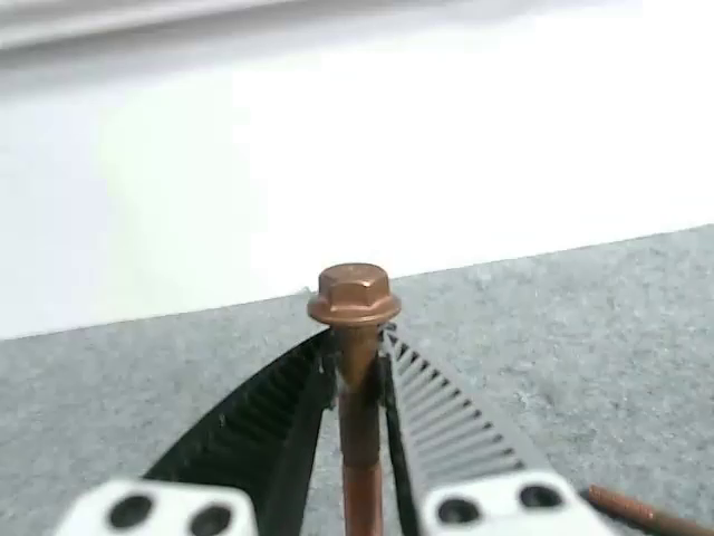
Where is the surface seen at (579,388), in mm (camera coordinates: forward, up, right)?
(307, -74, 135)

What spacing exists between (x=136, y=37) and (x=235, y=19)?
0.075 metres

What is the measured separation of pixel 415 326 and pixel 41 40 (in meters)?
0.344

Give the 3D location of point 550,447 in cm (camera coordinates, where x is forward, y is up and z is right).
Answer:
(26.8, -9.6, 10.2)

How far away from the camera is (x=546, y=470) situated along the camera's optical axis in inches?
3.10

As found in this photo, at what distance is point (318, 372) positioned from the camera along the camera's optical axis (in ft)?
0.369

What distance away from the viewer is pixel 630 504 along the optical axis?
8.79 inches

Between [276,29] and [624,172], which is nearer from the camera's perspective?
[276,29]

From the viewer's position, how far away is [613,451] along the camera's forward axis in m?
0.259

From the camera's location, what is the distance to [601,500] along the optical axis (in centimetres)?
22.8

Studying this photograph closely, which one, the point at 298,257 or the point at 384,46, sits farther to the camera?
the point at 298,257

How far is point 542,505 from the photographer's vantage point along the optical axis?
0.073 m

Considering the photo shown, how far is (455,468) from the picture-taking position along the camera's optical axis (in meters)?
0.085

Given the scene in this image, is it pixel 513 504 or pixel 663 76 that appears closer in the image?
pixel 513 504

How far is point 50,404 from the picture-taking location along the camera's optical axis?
35.6 centimetres

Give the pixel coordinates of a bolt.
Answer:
(354, 295)

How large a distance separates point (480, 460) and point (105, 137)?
410 mm

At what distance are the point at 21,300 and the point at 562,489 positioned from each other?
49.4 cm
